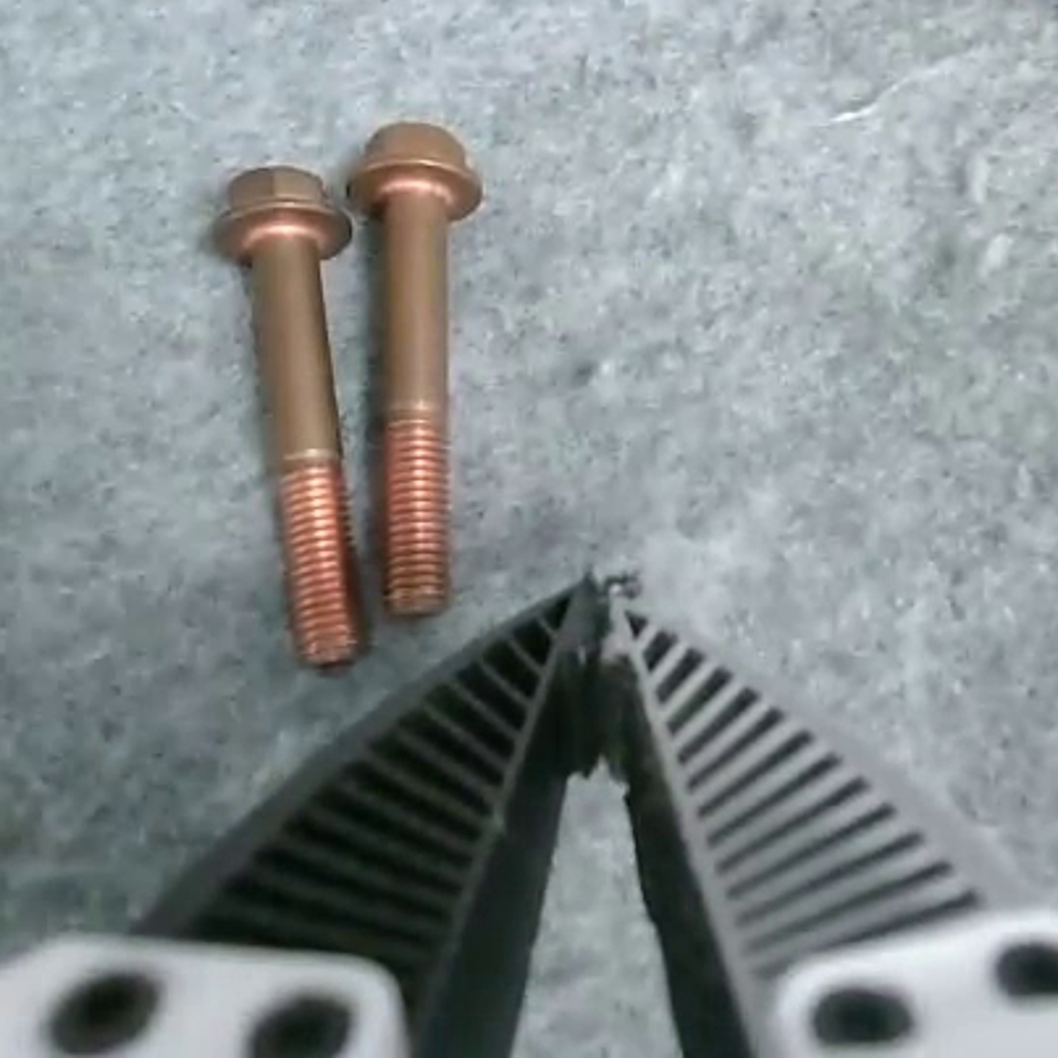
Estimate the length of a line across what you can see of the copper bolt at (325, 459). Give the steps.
True size ≈ 7.3 cm
Endpoints: (270, 169), (361, 646)
Size in the image = √((361 − 270)² + (646 − 169)²) = 486 px
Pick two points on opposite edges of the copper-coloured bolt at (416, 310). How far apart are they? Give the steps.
True size ≈ 7.4 cm
Endpoints: (416, 124), (416, 615)
Size in the image = 615 − 124 = 491 px
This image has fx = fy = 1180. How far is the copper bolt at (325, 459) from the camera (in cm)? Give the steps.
Distance = focal length × true size ÷ size in the image = 1180 × 7.3 ÷ 486 = 17.7 cm
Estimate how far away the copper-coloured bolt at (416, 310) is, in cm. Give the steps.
Distance = focal length × true size ÷ size in the image = 1180 × 7.4 ÷ 491 = 17.8 cm
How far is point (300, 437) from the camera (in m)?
0.17
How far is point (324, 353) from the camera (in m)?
0.17
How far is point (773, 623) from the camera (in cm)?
16.5
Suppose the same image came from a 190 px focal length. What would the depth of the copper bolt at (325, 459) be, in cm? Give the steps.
Distance = focal length × true size ÷ size in the image = 190 × 7.3 ÷ 486 = 2.9 cm
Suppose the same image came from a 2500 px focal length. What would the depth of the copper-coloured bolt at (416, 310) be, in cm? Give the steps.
Distance = focal length × true size ÷ size in the image = 2500 × 7.4 ÷ 491 = 37.7 cm
